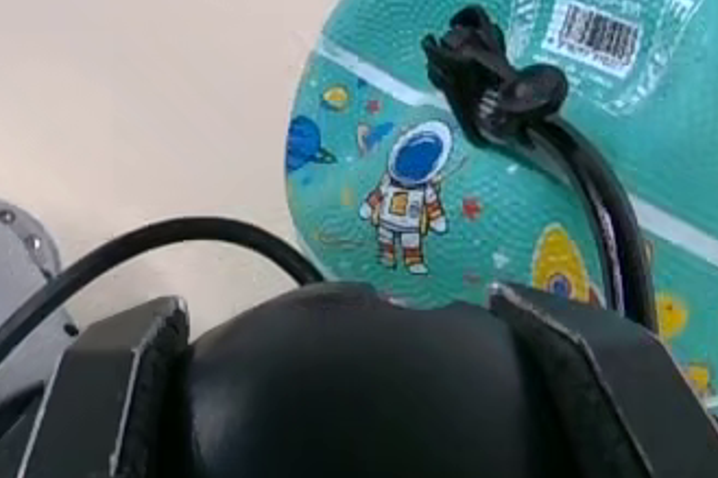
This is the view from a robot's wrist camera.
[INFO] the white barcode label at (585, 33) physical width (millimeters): 14
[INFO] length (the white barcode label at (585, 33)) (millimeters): 23
